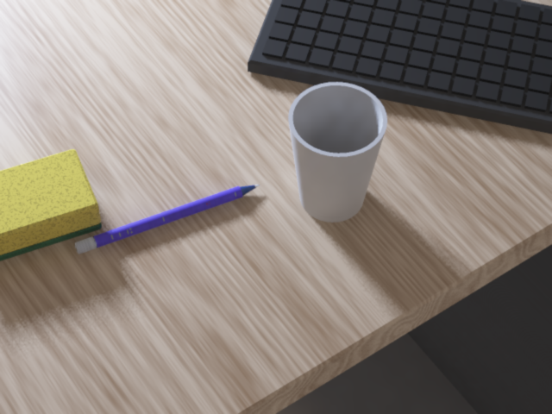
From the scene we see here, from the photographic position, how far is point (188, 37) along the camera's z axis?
1016 mm

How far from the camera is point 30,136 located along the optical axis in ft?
3.116

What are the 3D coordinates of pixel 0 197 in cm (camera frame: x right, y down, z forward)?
(-19.5, -0.7, 87.8)

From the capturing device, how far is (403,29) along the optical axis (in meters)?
1.003

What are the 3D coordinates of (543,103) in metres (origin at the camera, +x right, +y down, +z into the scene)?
(0.206, -0.080, 0.954)

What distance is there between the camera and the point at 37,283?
869mm

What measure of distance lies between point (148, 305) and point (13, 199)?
12.3cm

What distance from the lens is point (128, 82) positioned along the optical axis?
0.985m

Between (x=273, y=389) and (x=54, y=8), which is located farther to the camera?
(x=54, y=8)

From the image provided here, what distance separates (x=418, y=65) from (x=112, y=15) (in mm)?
258

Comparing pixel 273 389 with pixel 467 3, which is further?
pixel 467 3

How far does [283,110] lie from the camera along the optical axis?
969 mm

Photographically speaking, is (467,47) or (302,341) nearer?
(302,341)

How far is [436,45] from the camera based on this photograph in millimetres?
994

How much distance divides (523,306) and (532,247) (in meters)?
0.620

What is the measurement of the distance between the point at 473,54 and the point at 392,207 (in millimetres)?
158

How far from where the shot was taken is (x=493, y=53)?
986 mm

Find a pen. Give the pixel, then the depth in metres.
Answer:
(162, 218), 0.894 metres
